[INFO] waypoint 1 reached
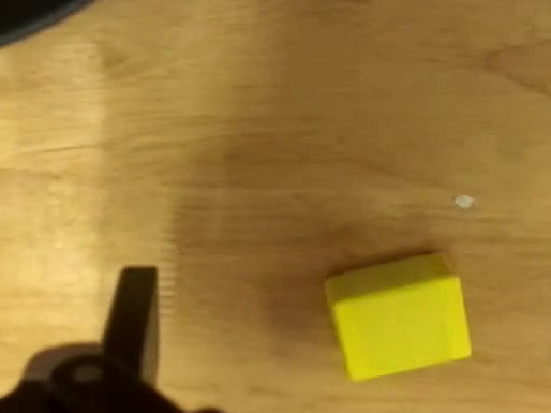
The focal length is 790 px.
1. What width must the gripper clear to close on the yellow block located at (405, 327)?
It measures about 1.5 inches.
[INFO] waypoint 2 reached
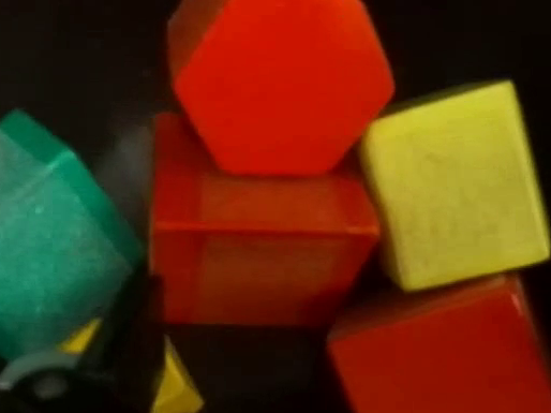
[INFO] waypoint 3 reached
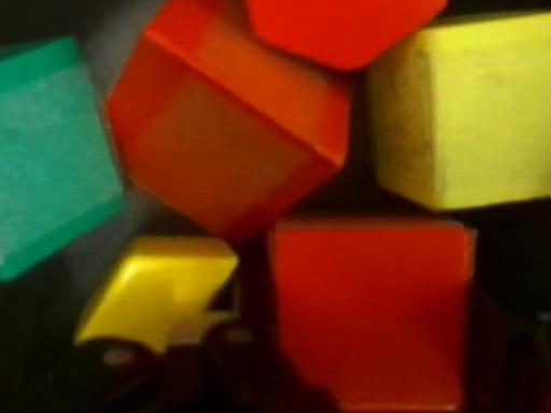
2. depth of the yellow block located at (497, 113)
Around 5.3 inches.
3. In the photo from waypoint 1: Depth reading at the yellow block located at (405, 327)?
Approximately 9.2 inches.
